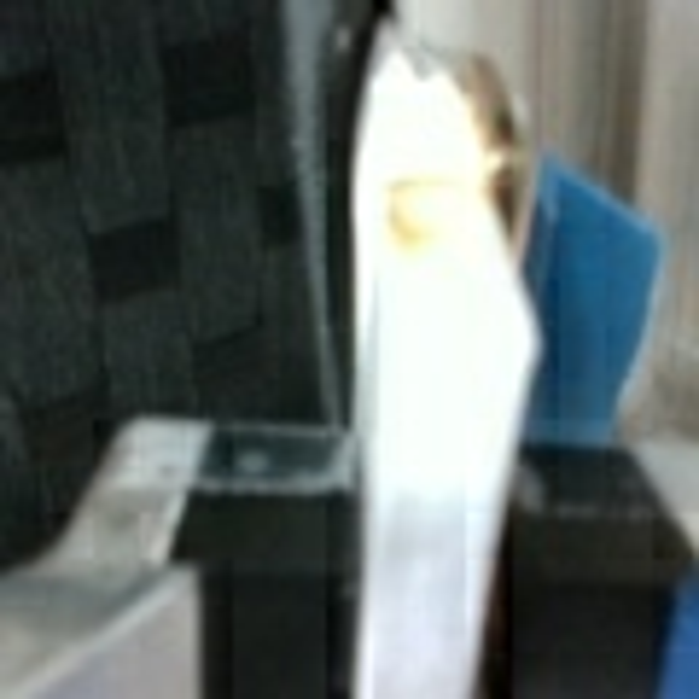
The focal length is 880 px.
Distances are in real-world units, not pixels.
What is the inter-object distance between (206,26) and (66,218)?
0.273 feet

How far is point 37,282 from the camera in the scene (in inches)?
12.52

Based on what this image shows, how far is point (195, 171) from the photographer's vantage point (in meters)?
0.335

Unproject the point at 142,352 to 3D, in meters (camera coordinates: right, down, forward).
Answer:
(-0.095, -0.010, 0.358)

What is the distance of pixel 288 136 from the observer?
35.3cm

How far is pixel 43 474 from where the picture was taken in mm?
355

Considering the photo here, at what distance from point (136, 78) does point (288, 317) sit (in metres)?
0.125

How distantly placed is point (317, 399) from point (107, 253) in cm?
13.5

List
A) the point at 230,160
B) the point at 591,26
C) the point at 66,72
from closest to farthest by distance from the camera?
the point at 591,26 < the point at 66,72 < the point at 230,160

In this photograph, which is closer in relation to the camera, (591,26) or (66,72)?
(591,26)

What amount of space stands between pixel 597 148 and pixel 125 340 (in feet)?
0.654

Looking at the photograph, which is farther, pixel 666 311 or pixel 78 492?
pixel 78 492

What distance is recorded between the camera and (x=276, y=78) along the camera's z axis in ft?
1.109

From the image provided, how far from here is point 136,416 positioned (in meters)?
0.371

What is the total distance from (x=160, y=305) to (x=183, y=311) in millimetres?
11

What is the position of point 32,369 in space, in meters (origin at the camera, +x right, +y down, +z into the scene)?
(-0.129, -0.003, 0.332)

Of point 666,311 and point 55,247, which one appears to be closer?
point 666,311

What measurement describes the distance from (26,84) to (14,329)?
3.37 inches

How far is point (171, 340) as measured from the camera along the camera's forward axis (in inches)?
14.33

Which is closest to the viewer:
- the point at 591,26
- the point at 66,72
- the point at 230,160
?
the point at 591,26

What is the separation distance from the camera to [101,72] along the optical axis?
0.978 ft

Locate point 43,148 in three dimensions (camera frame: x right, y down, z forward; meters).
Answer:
(-0.112, -0.076, 0.298)

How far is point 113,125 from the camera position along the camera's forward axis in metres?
0.308
